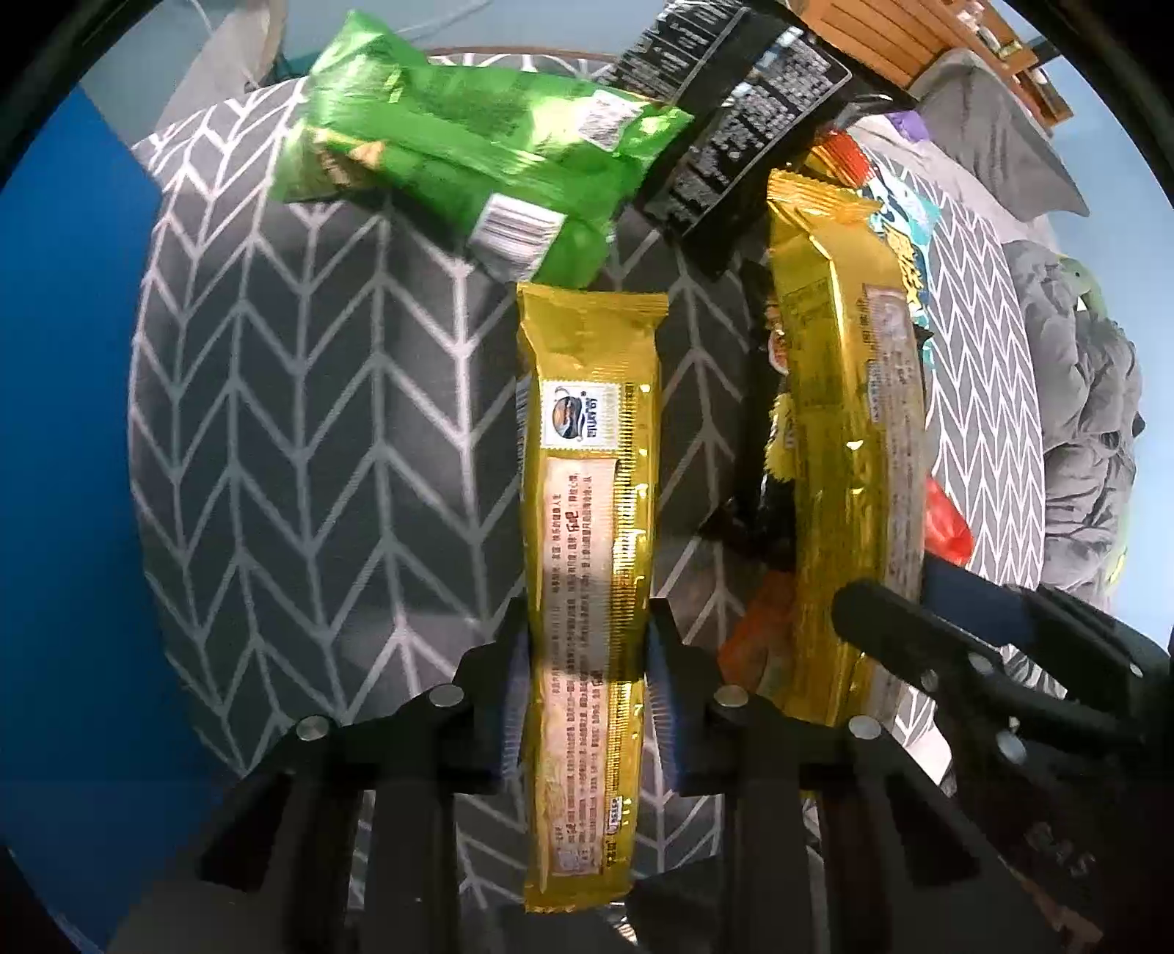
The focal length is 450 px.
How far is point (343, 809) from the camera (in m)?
0.052
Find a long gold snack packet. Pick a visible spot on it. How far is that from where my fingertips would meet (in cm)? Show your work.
Where the fingertips would meet: pixel (582, 611), depth ≈ 13.1 cm
Long gold snack packet: pixel (588, 346), depth ≈ 10.1 cm
Ahead = object depth − fingertip depth = 10.1 − 13.1 = -3.0 cm
Right of the fingertips ≈ 0.1 cm
Down from the fingertips ≈ -6.9 cm
Distance = √(ahead² + right² + down²) = √((-3.0)² + 0.1² + (-6.9)²) = 7.5 cm
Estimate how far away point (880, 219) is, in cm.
15.6
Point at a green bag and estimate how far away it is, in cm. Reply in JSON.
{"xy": [527, 164], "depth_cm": 9.1}
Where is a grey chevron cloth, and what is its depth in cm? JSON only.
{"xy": [323, 459], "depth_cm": 12.3}
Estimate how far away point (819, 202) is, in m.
0.102
